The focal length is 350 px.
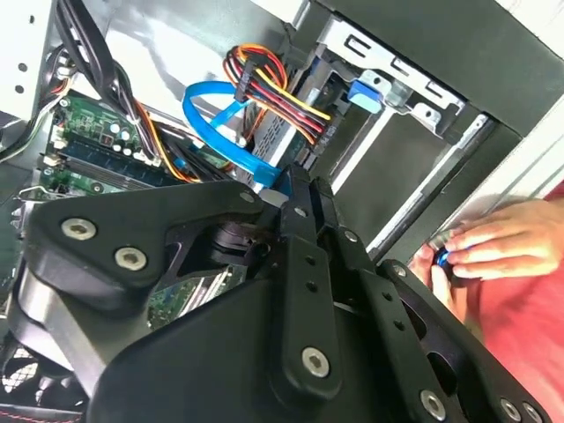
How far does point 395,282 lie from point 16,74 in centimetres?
17.2

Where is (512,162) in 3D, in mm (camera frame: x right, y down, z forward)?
(273, -56, 408)

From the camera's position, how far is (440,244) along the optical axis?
450mm

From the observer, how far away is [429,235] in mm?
211

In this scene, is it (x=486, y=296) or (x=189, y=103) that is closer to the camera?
(x=189, y=103)

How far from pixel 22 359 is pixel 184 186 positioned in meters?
0.356

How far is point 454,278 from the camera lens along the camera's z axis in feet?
1.436

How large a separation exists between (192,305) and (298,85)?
0.783 feet

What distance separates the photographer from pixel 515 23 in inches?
5.82

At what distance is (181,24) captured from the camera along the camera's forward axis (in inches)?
11.21

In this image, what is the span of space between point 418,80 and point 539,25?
10.38 inches

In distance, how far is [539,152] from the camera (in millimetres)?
403

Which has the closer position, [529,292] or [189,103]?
[189,103]

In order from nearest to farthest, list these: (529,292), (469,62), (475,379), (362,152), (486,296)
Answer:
(475,379)
(469,62)
(362,152)
(529,292)
(486,296)

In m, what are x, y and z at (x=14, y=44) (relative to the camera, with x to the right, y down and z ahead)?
(-0.107, -0.067, 0.139)

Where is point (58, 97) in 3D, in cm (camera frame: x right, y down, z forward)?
(-17.8, -9.0, 27.8)

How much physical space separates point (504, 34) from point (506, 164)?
30.9cm

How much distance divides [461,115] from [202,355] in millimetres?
172

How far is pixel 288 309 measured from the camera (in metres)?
0.071

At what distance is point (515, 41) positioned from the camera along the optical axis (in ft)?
0.500

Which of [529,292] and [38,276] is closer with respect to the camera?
[38,276]

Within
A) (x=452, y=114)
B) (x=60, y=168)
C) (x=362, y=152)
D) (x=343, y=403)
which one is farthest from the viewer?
(x=60, y=168)

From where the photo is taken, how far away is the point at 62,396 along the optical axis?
0.319 m
